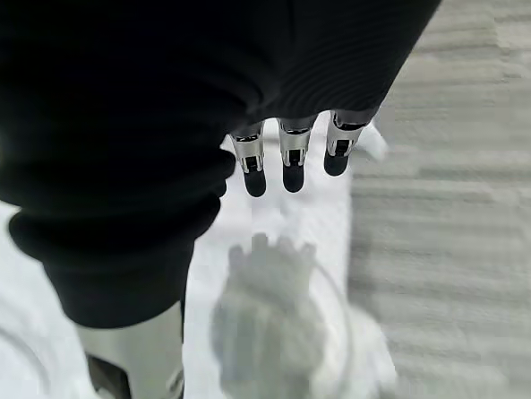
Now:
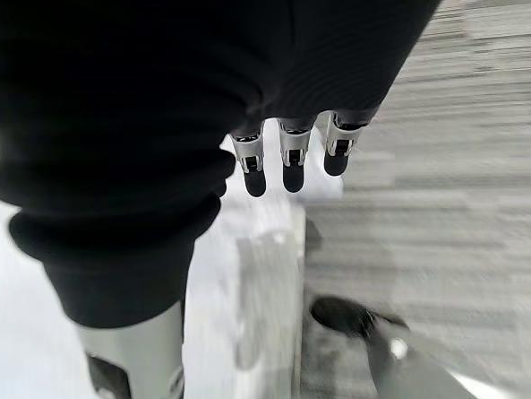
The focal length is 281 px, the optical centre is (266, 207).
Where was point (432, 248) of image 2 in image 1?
[453, 239]
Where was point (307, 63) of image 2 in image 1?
on the gripper
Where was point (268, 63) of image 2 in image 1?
on the gripper
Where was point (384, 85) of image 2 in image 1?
on the gripper
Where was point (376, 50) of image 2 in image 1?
on the gripper
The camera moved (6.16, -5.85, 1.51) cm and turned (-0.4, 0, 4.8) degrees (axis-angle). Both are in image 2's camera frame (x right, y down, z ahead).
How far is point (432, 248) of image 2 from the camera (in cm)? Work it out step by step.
Match in image 1: (453, 239)
Lens distortion: small
With the camera's turn undone = (453, 239) rotated by (0.4, 0, -4.8) degrees = (455, 221)
Parallax in y = 221 - 248 = -27 px
Pixels from centre = 221 - 207 = 14 px
Depth = (focal length * move down - pixels from centre * move ahead) / parallax = (281 * (-5.85) - 14 * 1.51) / (-27) = (-1643.85 - 21.14) / (-27) = -1664.99 / (-27) = 61.7 cm
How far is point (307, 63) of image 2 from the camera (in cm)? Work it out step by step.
Match in image 1: it moves with the camera, so can't triangulate
Estimated depth ~ 6.8 cm
